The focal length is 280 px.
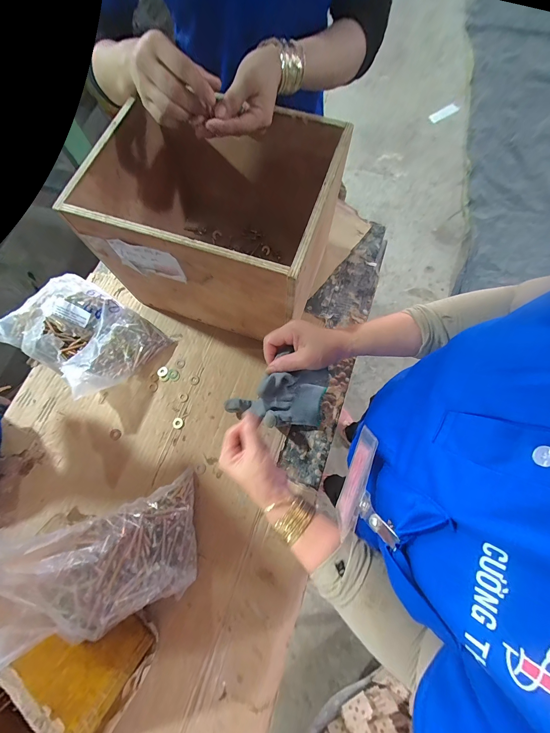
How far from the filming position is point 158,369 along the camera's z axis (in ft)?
1.795

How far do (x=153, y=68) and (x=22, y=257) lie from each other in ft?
6.601

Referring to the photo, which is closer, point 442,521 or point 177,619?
point 442,521

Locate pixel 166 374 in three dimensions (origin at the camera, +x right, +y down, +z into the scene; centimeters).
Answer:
(-20.7, 1.6, 54.4)

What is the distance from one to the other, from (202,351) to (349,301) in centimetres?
31.6

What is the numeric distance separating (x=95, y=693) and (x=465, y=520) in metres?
0.430

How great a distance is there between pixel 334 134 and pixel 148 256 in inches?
12.34

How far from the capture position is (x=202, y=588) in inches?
17.27

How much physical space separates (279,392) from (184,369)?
23.9 centimetres

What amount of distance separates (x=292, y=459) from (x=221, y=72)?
26.21 inches

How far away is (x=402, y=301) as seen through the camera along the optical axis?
1.506 metres

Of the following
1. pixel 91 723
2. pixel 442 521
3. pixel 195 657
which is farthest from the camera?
pixel 195 657

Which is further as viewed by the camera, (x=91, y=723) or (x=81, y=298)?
(x=81, y=298)

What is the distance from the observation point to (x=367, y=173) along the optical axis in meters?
1.804

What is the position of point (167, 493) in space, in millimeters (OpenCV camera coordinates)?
(-168, 198, 444)

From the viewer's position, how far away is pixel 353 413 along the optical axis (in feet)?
4.230

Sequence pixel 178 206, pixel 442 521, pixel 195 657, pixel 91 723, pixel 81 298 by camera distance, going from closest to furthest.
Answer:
pixel 442 521 < pixel 91 723 < pixel 195 657 < pixel 81 298 < pixel 178 206

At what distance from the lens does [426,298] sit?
1544 millimetres

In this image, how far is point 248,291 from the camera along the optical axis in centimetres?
38.8

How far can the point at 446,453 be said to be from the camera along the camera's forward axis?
0.661ft

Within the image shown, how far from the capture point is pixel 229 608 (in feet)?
1.427

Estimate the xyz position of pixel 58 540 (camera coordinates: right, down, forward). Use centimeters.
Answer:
(-27.4, 22.0, 35.9)

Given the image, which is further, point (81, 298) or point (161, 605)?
point (81, 298)
